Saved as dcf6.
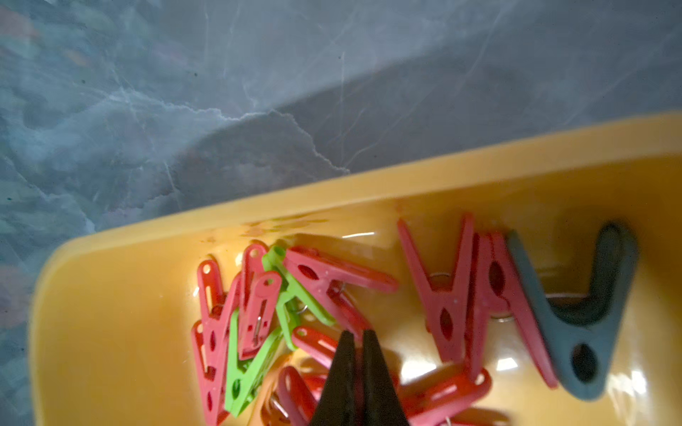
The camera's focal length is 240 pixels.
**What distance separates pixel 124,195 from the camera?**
6.9 inches

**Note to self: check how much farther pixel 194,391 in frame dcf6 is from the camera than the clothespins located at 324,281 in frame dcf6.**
1.0 inches

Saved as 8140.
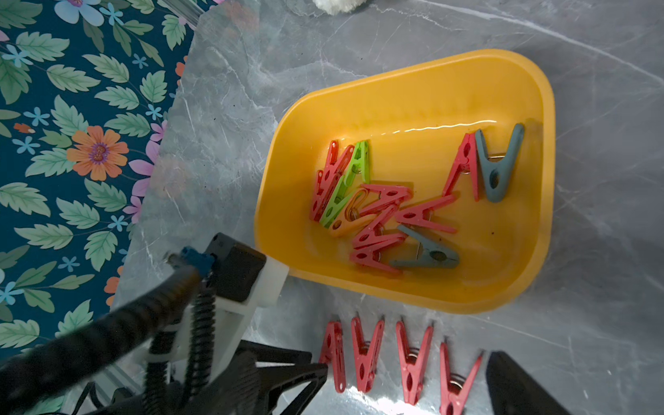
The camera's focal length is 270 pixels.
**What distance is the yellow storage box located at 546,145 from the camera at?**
5.4 inches

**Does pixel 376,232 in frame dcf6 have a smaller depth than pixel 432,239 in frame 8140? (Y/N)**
Y

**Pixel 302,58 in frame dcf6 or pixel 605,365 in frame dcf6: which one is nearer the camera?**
Pixel 605,365 in frame dcf6

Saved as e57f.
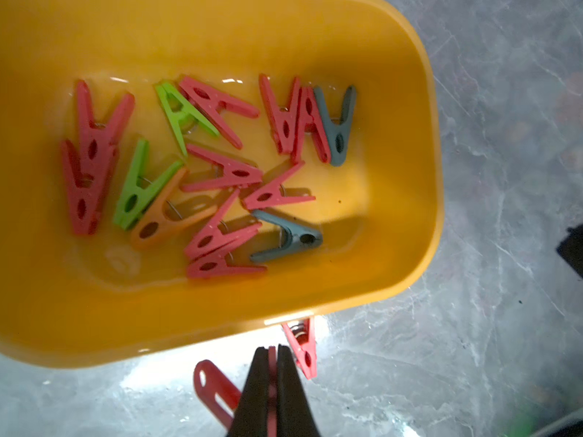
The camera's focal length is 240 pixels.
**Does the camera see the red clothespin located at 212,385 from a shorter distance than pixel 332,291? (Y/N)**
Y

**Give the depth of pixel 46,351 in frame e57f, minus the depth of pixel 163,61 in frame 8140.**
-23.1 inches

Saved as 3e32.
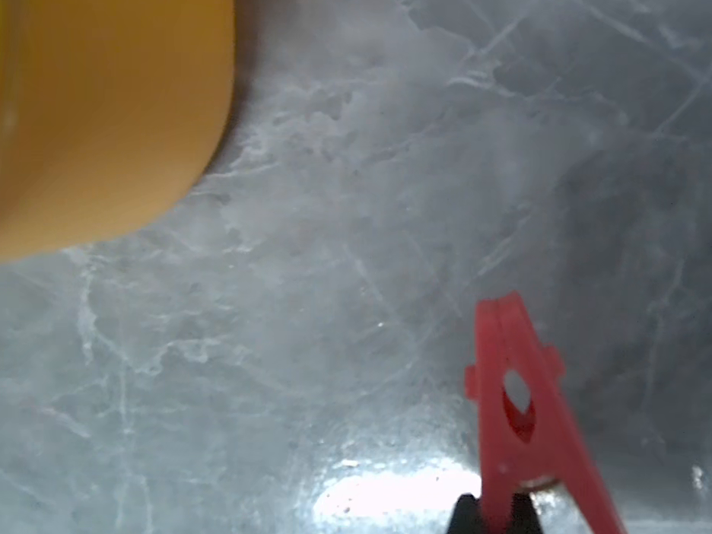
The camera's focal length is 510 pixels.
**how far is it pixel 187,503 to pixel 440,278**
3.6 inches

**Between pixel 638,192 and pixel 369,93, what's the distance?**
2.5 inches

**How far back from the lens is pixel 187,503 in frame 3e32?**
6.0 inches

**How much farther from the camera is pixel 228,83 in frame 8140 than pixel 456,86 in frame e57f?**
10.6 inches

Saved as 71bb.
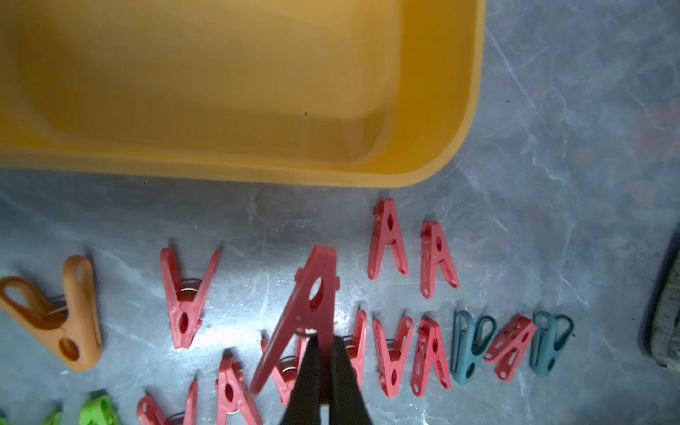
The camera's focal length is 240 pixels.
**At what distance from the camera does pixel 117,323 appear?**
5.5 inches

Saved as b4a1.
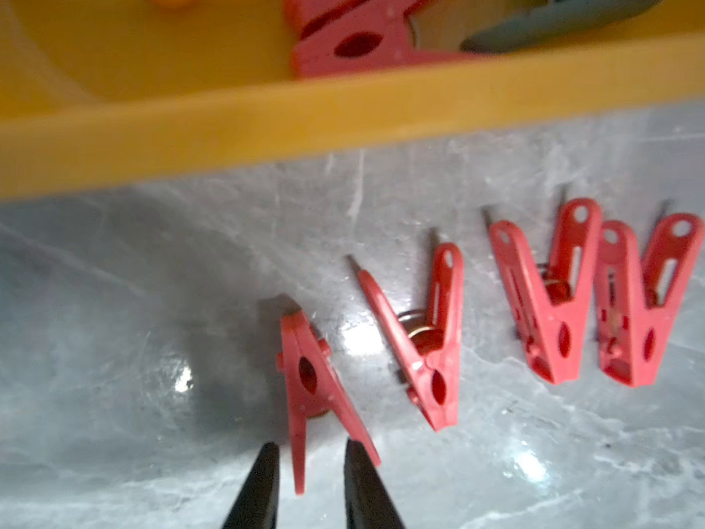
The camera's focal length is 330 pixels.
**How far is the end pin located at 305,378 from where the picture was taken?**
3.8 inches

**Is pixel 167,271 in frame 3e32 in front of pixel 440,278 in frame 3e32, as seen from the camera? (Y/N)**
N

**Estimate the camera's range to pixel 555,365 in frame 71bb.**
9.6 inches

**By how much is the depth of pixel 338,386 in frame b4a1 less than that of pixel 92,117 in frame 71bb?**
1.2 inches

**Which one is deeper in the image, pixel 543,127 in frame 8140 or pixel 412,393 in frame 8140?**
Pixel 412,393 in frame 8140

